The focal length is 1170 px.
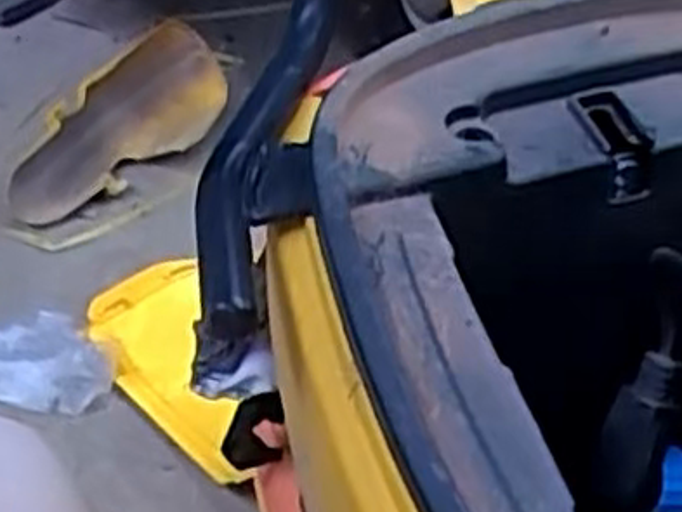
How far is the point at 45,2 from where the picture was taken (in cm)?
182.2

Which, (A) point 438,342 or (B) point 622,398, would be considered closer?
(A) point 438,342

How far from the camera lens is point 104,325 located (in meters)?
1.180

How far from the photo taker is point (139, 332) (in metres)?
1.178

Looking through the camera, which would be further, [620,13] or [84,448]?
[84,448]

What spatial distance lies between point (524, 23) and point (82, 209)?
3.366 ft

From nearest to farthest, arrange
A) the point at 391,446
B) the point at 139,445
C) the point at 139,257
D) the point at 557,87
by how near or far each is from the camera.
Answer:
the point at 391,446 → the point at 557,87 → the point at 139,445 → the point at 139,257

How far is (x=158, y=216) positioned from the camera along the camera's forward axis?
137.1 centimetres

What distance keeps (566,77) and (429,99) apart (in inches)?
2.29

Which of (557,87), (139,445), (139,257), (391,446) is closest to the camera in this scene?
(391,446)

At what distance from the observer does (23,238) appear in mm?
1333

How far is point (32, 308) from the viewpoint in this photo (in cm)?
121.7

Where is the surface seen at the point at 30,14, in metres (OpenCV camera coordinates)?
(-0.473, -0.367, 1.764)

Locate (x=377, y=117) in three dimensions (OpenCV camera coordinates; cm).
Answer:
(1.3, -5.1, 43.1)

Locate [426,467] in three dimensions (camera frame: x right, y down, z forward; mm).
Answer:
(25, 62, 347)

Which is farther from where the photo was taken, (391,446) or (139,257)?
(139,257)

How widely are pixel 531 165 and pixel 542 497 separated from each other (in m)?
0.142

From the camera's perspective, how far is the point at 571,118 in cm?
45.6

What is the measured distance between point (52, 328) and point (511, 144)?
831 mm

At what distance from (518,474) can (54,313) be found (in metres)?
0.922

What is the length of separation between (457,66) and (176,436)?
744 mm

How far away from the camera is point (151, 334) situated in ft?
3.850

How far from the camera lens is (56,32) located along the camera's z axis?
1777 millimetres
